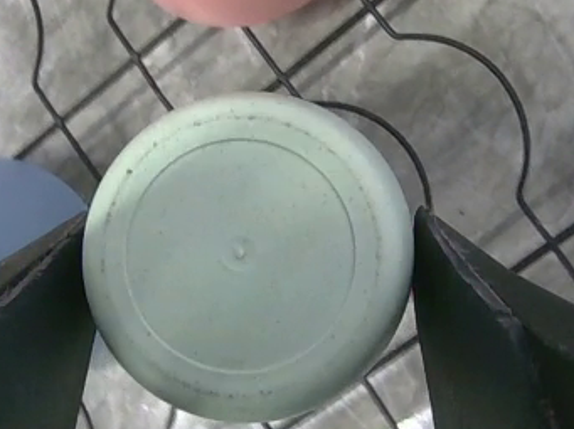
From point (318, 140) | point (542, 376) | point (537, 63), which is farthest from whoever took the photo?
point (537, 63)

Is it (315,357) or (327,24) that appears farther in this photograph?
(327,24)

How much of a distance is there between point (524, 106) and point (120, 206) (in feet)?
0.502

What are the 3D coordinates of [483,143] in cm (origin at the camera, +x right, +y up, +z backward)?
(6.6, 2.4, -22.1)

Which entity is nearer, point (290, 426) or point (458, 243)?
point (458, 243)

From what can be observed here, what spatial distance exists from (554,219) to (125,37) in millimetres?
164

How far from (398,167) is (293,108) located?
0.118 m

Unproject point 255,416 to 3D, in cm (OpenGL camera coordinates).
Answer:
(-0.5, -3.4, -11.6)

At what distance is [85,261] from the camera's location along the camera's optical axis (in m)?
0.120

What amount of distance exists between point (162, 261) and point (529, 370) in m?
0.062

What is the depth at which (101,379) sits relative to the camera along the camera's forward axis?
253mm

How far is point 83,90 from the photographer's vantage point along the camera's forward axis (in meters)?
0.244

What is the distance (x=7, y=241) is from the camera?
178 millimetres

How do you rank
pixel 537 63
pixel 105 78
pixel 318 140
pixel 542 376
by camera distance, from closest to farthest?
pixel 542 376
pixel 318 140
pixel 537 63
pixel 105 78

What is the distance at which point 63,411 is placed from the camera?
12.5 centimetres

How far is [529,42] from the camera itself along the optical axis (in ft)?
0.709

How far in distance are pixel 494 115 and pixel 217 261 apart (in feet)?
0.456

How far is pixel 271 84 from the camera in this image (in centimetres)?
23.1

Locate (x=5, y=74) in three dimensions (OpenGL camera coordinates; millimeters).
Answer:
(-109, 54, -251)

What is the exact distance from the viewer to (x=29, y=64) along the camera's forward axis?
9.78 inches

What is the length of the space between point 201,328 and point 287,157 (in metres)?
0.033

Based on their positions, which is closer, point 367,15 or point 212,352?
point 212,352

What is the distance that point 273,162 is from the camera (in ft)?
0.372
